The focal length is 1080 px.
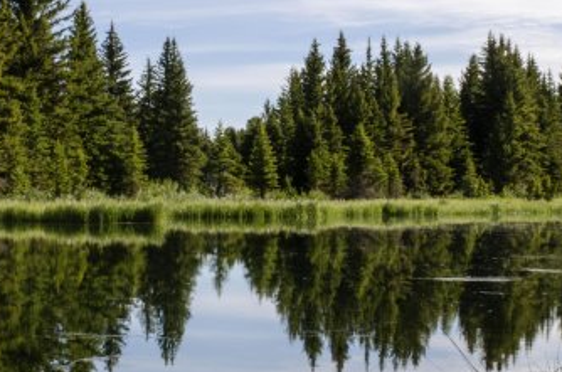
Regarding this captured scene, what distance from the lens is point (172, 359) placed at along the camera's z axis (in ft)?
49.3

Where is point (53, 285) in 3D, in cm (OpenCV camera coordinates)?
(-475, 208, 2217)

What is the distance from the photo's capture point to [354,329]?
17.3m

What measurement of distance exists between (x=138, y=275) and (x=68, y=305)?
5.80 m

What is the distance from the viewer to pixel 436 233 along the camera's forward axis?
44.0 metres

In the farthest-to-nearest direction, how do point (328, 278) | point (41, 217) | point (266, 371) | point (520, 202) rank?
point (520, 202) > point (41, 217) > point (328, 278) > point (266, 371)

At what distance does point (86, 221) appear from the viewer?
45029 millimetres

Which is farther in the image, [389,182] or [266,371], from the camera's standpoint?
[389,182]

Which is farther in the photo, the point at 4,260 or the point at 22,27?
the point at 22,27

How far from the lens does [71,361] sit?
14031mm

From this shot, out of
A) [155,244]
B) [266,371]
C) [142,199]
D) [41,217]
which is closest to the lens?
[266,371]

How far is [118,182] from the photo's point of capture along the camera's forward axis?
6236 centimetres

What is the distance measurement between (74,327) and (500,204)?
5273 cm

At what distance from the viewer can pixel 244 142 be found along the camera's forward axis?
79103mm

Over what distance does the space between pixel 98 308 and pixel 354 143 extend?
179ft

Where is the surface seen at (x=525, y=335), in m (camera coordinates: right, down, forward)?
(3.59, 2.22, 16.63)

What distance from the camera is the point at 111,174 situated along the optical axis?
6314 centimetres

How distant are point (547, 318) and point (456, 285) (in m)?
5.17

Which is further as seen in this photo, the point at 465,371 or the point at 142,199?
the point at 142,199

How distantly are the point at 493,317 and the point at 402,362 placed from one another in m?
4.49

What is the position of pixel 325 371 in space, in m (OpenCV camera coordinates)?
(0.56, 2.37, 14.03)

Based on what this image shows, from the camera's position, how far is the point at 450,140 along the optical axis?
79.2m

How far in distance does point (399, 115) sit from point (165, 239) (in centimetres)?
4404
